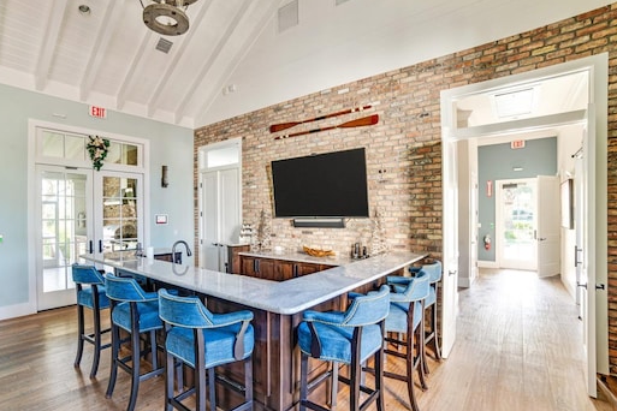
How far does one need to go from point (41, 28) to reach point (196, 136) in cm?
293

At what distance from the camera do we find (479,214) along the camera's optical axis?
9.29m

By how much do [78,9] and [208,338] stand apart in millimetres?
4604

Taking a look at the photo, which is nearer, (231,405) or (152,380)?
(231,405)

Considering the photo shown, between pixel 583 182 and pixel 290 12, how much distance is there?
173 inches

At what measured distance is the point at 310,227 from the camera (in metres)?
5.01

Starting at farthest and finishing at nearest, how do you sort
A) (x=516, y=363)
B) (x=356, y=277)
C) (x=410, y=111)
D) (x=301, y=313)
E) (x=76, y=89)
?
(x=76, y=89) > (x=410, y=111) > (x=516, y=363) > (x=356, y=277) > (x=301, y=313)

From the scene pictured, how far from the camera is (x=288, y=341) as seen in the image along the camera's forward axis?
2.02m

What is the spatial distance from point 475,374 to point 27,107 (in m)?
6.43

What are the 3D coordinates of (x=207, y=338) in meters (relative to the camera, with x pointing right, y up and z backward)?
(-0.60, -0.78, -1.84)

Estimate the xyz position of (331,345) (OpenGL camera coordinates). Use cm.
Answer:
(13, -83, -192)

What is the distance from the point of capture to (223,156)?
254 inches

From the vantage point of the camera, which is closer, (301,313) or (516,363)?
(301,313)

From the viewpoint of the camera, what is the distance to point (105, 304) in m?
2.81

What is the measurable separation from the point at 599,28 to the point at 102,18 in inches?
215

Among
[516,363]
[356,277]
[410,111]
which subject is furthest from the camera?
[410,111]

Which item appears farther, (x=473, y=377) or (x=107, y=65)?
(x=107, y=65)

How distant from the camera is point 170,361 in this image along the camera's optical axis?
6.44 ft

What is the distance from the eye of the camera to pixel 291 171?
199 inches

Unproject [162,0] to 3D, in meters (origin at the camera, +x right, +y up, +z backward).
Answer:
(-1.29, 1.80, -2.89)

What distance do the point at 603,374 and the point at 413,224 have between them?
2110mm

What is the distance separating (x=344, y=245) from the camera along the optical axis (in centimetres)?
468

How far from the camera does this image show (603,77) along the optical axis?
3.20 m
